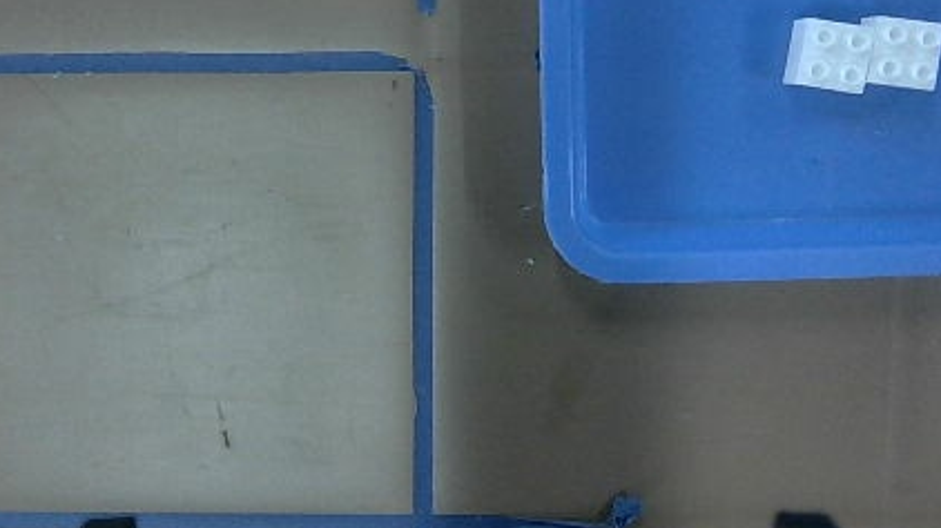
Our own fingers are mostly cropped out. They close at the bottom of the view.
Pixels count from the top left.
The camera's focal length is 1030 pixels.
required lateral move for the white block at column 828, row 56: Right.
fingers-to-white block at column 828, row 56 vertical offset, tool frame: Up: 0.07 metres.
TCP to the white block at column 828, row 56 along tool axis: 0.34 metres.
